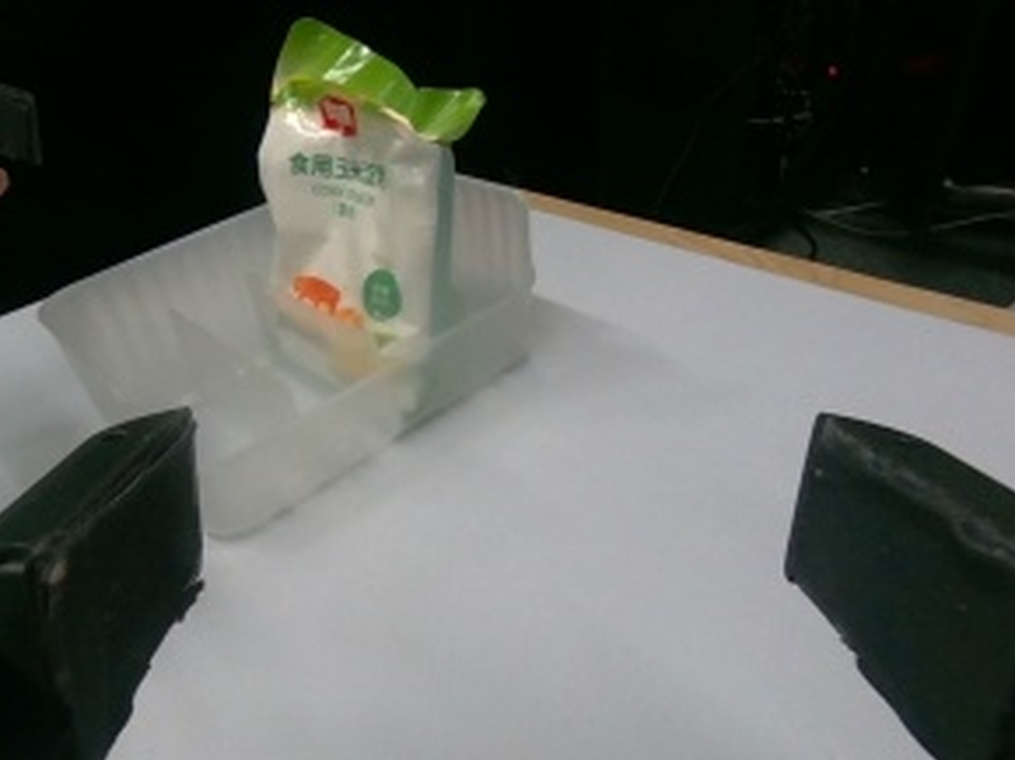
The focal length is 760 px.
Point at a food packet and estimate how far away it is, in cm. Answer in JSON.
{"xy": [365, 131], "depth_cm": 35.7}
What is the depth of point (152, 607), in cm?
7.9
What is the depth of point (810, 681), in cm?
26.2
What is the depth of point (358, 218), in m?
0.384
